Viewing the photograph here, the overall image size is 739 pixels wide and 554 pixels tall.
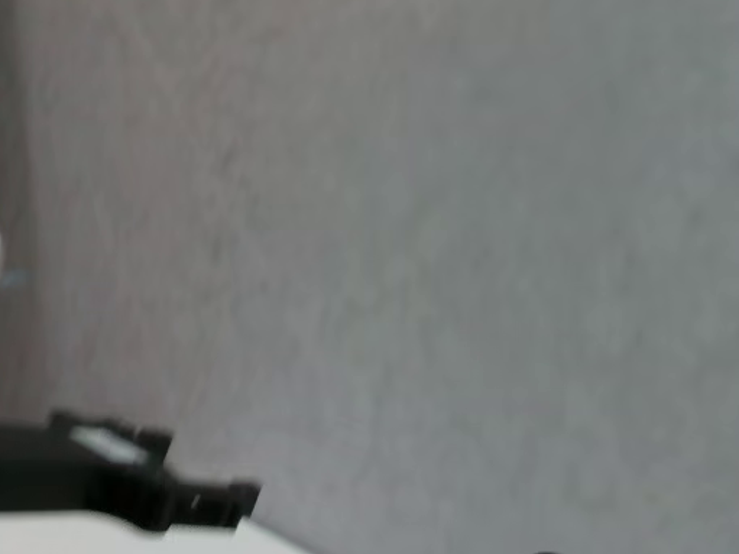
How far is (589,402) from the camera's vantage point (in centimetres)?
62.7

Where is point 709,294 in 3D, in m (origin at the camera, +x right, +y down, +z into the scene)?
(0.224, 0.012, 0.581)

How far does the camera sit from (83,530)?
742 mm

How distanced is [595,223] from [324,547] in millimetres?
375

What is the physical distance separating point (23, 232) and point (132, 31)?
0.300 metres

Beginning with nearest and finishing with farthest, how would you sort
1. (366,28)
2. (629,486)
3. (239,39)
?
(629,486) < (366,28) < (239,39)

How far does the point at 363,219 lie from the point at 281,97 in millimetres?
158

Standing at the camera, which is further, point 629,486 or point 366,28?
point 366,28

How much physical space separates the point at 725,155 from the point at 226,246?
1.563 feet

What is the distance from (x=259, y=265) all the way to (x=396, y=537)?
0.285 meters

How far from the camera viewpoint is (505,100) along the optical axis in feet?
2.243

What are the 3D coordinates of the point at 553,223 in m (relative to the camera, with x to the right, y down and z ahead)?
(0.137, -0.040, 0.653)

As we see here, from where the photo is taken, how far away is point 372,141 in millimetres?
761

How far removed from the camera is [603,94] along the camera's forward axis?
2.084 ft

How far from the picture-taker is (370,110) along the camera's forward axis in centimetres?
76.3

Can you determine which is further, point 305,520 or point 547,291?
point 305,520

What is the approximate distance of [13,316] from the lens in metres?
1.097

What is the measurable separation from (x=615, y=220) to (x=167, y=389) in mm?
507

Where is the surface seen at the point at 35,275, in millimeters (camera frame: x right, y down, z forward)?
(-407, -1, 1076)

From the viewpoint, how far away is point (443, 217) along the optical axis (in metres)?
0.714

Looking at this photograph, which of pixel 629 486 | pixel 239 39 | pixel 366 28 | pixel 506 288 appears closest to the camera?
pixel 629 486

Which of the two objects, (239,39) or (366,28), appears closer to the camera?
(366,28)

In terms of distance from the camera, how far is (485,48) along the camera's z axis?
2.284ft
